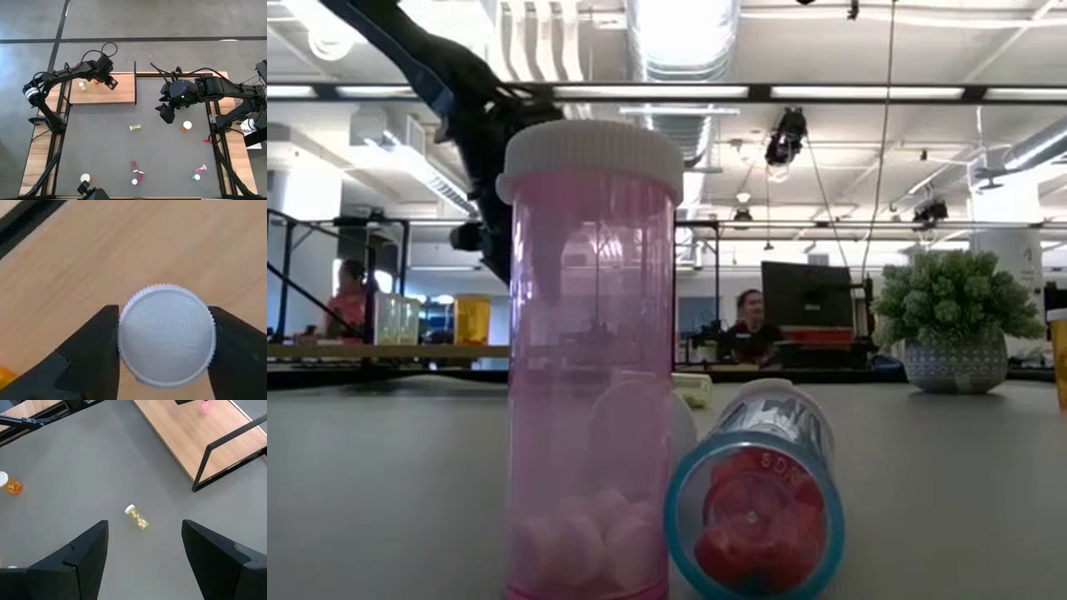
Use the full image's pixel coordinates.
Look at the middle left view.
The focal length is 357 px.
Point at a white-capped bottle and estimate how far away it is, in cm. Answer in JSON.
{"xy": [167, 336], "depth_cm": 9.2}
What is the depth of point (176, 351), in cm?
9.2
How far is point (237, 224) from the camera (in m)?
0.164
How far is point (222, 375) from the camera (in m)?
0.088
